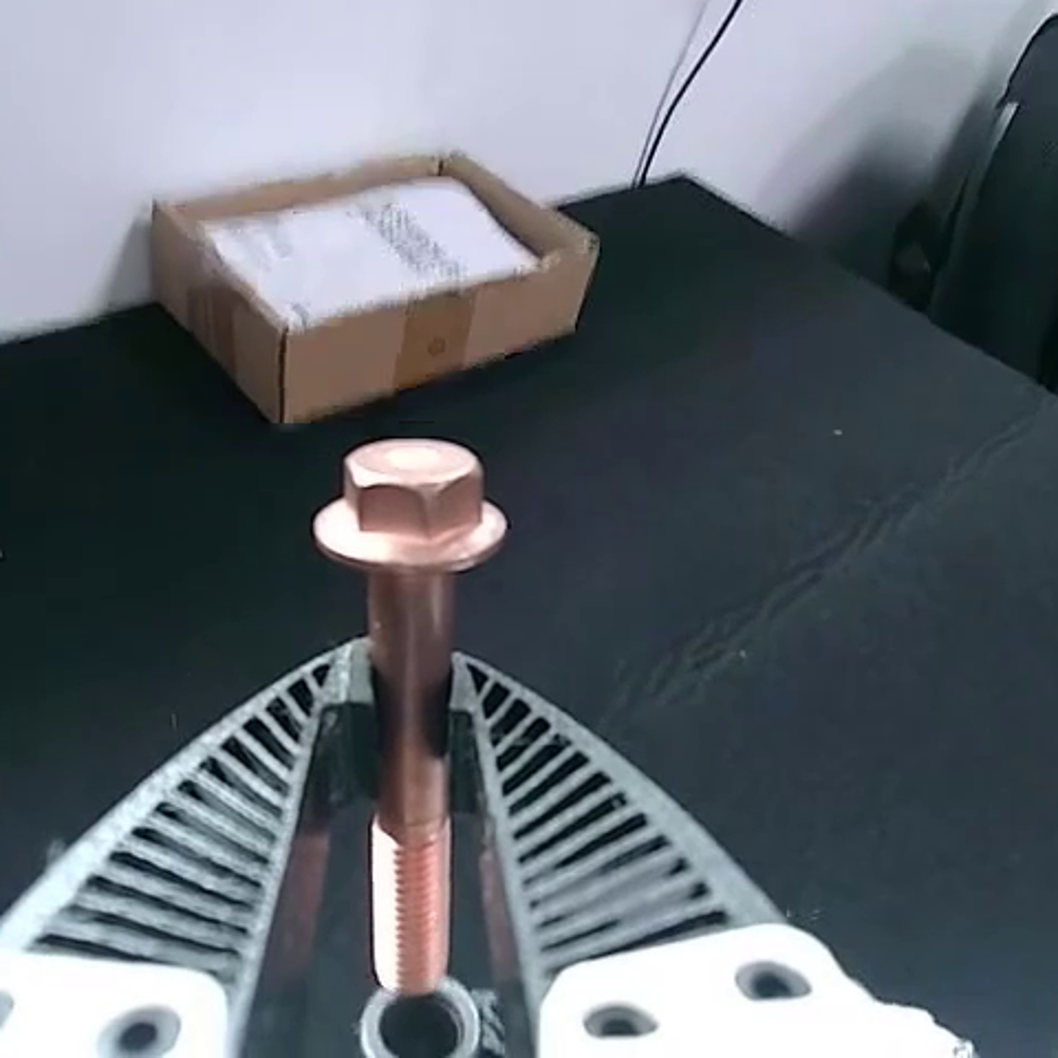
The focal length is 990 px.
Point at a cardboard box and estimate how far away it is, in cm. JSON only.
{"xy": [344, 362], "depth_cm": 42.5}
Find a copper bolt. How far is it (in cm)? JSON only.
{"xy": [413, 523], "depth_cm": 11.3}
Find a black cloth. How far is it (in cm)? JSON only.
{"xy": [880, 600], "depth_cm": 42.6}
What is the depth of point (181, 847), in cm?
9.2
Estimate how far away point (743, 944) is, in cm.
7.9
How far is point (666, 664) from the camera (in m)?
0.374
